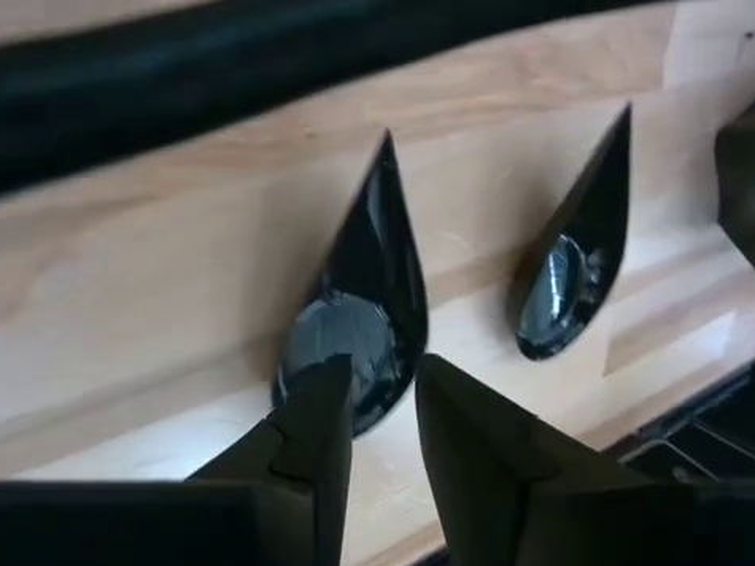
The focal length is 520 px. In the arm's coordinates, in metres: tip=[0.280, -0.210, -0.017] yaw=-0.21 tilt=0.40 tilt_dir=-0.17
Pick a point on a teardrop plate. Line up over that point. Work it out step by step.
Teardrop plate: pixel (361, 310)
Spot straight below the gripper: (330, 325)
Gap right in the image ≈ 0.009 m
Gap up in the image ≈ 0.003 m
Image right, in the arm's axes = (cos(yaw), sin(yaw)) = (cos(-0.21), sin(-0.21)) = (0.978, -0.208)
Image up, in the arm's axes = (-sin(yaw), cos(yaw)) = (0.208, 0.978)
Move = gap right * image right + gap up * image up = 0.009 * (0.978, -0.208) + 0.003 * (0.208, 0.978) = (0.009, 0.001) m
Target = tip + move = (0.280, -0.210) + (0.009, 0.001) = (0.289, -0.209) m
Distance to move = sqrt(0.009^2 + 0.001^2) = 0.009 m
Lined up to begin with (within 0.02 m)? 0.009 < 0.02, so yes
